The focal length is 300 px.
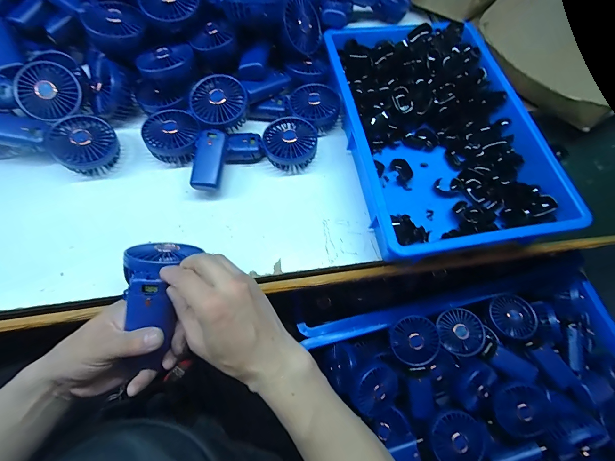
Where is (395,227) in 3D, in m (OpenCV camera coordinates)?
(0.130, -0.005, 0.441)

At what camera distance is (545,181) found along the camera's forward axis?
45.5cm

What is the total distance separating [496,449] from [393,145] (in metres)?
0.546

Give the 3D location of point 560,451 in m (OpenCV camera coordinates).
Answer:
(0.412, 0.361, 0.487)

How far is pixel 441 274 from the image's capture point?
0.656m

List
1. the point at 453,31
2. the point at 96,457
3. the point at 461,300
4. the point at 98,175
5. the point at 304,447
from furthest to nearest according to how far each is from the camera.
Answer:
the point at 461,300, the point at 453,31, the point at 98,175, the point at 96,457, the point at 304,447

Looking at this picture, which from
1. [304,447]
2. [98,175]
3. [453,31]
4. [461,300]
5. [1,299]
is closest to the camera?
[304,447]

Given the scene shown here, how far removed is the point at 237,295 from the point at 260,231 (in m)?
0.207

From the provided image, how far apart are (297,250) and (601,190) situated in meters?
0.582

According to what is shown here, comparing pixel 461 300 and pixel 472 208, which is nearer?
pixel 472 208

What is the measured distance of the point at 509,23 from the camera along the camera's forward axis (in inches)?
26.89

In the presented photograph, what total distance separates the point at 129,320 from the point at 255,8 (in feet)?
1.457

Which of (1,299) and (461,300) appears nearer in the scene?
(1,299)

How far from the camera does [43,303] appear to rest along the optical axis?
39.2cm

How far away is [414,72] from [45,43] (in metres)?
0.649

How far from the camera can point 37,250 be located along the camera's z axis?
16.79 inches

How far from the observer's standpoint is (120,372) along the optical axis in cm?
31.1

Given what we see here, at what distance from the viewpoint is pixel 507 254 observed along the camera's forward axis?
1.580ft

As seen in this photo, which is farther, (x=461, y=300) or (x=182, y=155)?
(x=461, y=300)

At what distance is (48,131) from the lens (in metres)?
0.438

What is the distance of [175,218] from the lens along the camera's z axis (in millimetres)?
452

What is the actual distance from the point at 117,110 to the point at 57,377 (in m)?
0.396

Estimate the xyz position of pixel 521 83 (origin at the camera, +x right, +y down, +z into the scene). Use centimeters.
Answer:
(39.8, -27.5, 55.8)
